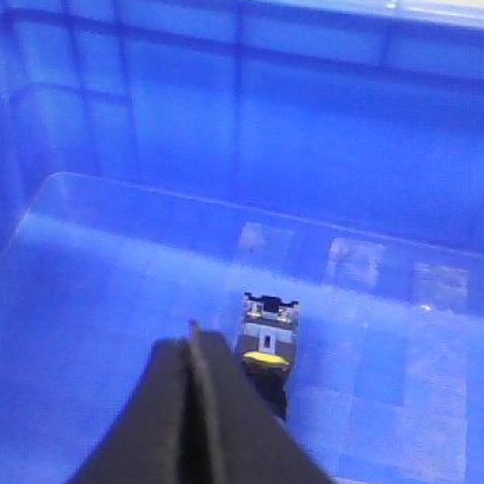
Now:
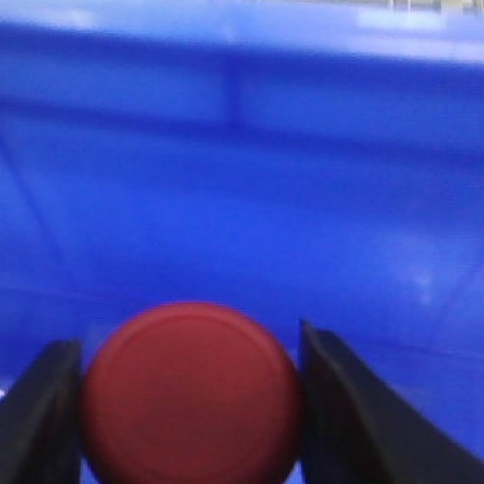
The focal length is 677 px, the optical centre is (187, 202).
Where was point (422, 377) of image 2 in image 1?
[463, 266]
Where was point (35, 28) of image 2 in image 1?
[288, 8]
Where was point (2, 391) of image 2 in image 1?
[186, 258]
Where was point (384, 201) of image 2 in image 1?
[455, 118]
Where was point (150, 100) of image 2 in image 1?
[337, 50]
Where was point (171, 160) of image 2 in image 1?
[337, 90]
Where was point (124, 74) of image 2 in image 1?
[327, 34]
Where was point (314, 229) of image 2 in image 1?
[410, 140]
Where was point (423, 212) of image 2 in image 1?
[476, 126]
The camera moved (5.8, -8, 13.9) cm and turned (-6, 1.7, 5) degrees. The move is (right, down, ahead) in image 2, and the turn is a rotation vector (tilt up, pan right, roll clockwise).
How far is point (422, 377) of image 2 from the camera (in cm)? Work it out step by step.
Same point in image 1: (463, 266)
Lens distortion: small
Without the rotation = (463, 266) rotated by (6, -1.7, -5) degrees = (441, 172)
Parallax in y = 172 - 377 = -205 px
Pixels from centre = 172 - 202 = -30 px
Depth = (focal length * move down - pixels from centre * move ahead) / parallax = (677 * (-8) - (-30) * 13.9) / (-205) = (-5416 - (-417)) / (-205) = -4999 / (-205) = 24.4 cm
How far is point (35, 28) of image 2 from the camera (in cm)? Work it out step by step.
Same point in image 1: (288, 8)
Lens distortion: small
Without the rotation = (288, 8) rotated by (6, -1.7, -5) degrees = (250, -78)
Parallax in x = 250 - 35 = 215 px
Pixels from centre = 250 - 187 = 63 px
Depth = (focal length * move right - pixels from centre * move ahead) / parallax = (677 * 5.8 - 63 * 13.9) / 215 = (3926.6 - 875.7) / 215 = 3050.9 / 215 = 14.2 cm
